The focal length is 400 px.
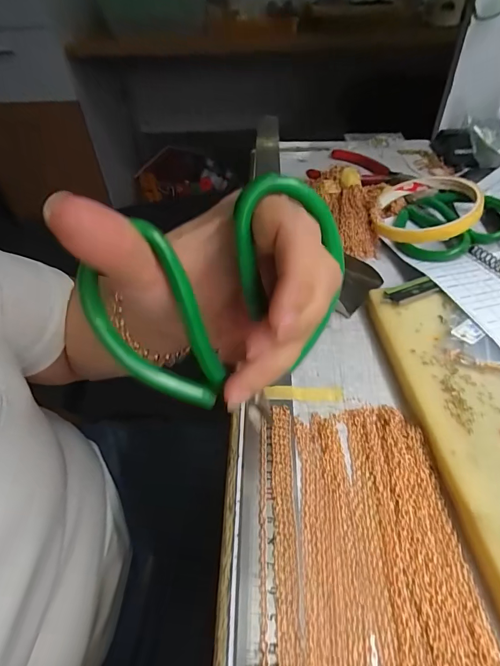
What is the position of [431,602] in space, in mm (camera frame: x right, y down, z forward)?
(78, 116, 168)

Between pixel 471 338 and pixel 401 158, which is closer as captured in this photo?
pixel 471 338

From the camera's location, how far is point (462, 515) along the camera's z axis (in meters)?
0.185

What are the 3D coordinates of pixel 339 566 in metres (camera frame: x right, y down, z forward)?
(0.041, 0.108, 0.181)

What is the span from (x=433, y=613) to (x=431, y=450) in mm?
75

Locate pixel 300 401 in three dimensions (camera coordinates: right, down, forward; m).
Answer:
(0.032, 0.043, 0.244)

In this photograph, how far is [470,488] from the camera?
0.616 ft

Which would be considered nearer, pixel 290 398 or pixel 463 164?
pixel 290 398

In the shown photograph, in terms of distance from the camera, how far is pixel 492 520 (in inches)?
6.98

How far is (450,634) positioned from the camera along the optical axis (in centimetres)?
16.0

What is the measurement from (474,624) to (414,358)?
13.3cm

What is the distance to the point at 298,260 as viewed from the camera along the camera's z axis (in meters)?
0.146

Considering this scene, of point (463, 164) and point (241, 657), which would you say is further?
point (463, 164)

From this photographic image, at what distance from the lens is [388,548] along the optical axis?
0.184 meters

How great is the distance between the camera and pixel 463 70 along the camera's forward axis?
447 millimetres

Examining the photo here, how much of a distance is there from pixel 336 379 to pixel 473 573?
0.119 m

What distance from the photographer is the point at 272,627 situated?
0.545 ft

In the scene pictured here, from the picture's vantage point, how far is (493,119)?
431 millimetres

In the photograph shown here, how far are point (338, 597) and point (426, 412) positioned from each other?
104mm

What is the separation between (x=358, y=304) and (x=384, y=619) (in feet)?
0.636

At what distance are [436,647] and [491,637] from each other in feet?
0.076

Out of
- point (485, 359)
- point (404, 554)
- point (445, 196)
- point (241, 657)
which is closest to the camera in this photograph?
point (241, 657)

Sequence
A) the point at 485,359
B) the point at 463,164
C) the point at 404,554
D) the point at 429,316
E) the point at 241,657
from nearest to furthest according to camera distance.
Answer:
the point at 241,657 → the point at 404,554 → the point at 485,359 → the point at 429,316 → the point at 463,164
